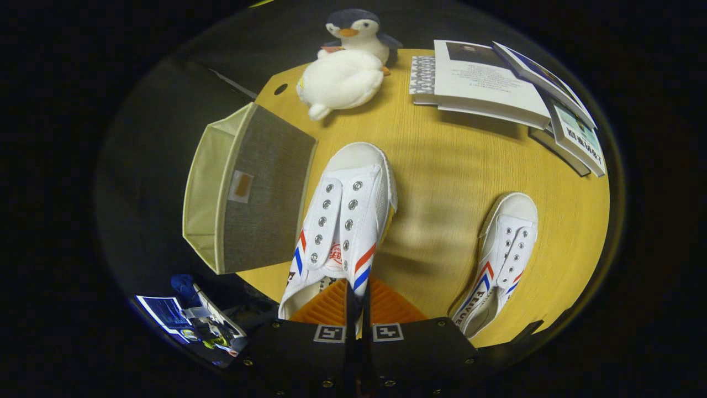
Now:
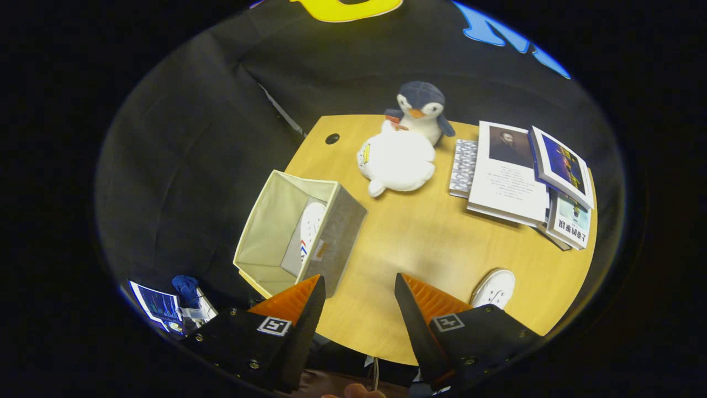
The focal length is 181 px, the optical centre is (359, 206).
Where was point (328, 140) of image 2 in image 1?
[276, 92]
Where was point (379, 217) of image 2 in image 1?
[331, 144]
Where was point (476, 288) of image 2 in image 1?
[483, 226]
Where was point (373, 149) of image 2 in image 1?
[307, 74]
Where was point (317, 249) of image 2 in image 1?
[233, 184]
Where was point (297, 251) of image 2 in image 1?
hidden
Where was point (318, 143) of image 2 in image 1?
[268, 97]
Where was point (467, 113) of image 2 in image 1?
[419, 41]
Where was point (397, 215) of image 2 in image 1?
[352, 140]
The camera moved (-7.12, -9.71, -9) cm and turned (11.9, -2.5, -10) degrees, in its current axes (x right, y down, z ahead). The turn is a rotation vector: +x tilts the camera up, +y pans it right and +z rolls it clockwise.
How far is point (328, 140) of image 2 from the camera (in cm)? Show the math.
Match in image 1: (276, 92)
Lens distortion: too large to triangulate
Depth ≈ 64.7 cm
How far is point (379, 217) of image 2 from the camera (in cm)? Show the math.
Match in image 1: (331, 144)
Lens distortion: too large to triangulate
Depth ≈ 44.3 cm
